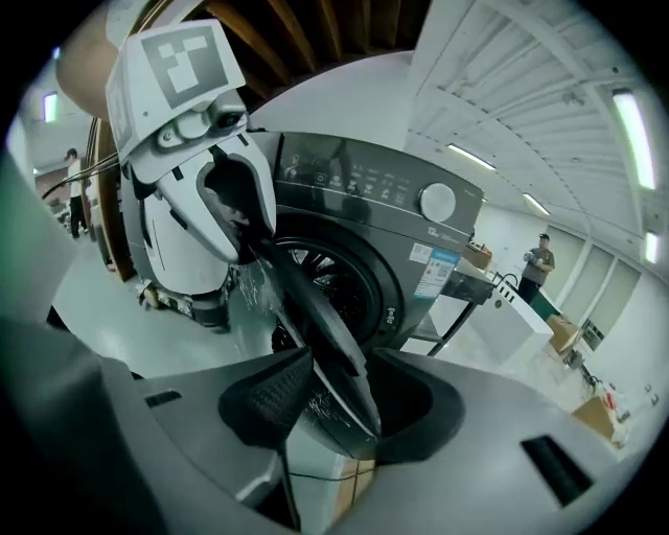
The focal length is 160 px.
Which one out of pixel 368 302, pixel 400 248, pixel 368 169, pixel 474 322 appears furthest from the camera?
pixel 474 322

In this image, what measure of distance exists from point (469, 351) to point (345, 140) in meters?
2.296

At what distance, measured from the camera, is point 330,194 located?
0.910 feet

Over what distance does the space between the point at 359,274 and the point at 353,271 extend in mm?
14

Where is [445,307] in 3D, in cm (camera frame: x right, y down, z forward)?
(126.2, 44.6, 156.3)

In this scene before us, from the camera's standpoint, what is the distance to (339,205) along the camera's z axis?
284 mm

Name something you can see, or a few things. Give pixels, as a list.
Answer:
- door (315, 315)

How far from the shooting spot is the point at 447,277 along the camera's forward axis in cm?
31.2

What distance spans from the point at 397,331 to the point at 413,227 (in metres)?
0.293

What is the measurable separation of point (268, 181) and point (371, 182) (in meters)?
0.179

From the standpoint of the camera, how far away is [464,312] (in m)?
0.906

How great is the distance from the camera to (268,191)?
0.157 m

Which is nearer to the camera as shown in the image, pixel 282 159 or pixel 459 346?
pixel 282 159

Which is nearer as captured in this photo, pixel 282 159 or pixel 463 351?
pixel 282 159

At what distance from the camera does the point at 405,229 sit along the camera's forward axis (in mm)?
282

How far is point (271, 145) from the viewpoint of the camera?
24.6cm

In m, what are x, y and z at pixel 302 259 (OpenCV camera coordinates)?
(-0.081, -0.023, 0.384)

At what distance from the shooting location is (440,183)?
0.768 ft
